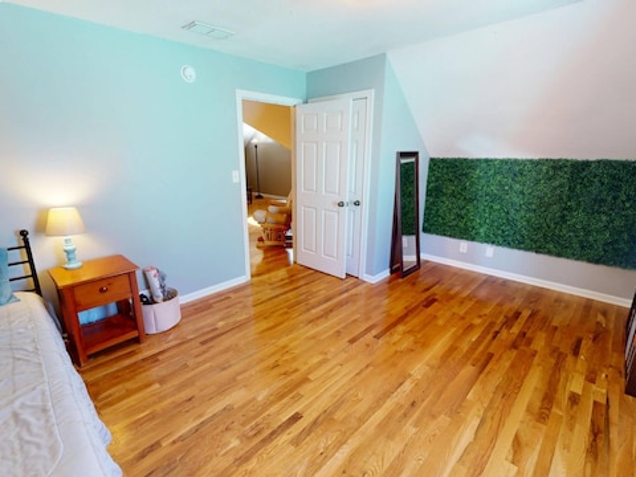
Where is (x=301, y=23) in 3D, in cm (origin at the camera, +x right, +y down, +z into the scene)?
(-12, -151, 227)

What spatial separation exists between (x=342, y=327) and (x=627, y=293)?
277 centimetres

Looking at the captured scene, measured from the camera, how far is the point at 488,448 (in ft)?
5.43

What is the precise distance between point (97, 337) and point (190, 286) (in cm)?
92

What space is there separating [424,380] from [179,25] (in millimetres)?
2972

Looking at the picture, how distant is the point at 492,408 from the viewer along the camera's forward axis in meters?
1.91

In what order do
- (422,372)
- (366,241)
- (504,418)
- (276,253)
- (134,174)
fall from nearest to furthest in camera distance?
1. (504,418)
2. (422,372)
3. (134,174)
4. (366,241)
5. (276,253)

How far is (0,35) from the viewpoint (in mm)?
1896

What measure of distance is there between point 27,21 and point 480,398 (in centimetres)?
363

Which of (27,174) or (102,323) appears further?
(102,323)

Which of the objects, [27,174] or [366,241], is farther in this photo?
[366,241]

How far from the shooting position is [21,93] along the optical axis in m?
2.02

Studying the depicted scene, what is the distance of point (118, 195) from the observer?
8.31 ft

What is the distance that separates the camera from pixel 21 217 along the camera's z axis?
2127mm

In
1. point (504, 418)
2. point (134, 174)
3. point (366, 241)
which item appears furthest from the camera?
point (366, 241)

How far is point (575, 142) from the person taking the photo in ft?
10.0

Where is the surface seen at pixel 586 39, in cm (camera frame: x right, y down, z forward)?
(183, -136, 228)

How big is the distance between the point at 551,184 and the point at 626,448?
8.19ft

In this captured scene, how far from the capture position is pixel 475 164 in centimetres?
385

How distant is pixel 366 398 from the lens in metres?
1.97

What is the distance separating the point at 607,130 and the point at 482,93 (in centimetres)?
103

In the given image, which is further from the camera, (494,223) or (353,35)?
(494,223)

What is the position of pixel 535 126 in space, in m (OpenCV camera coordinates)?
(2.01, -1.04, 3.08)
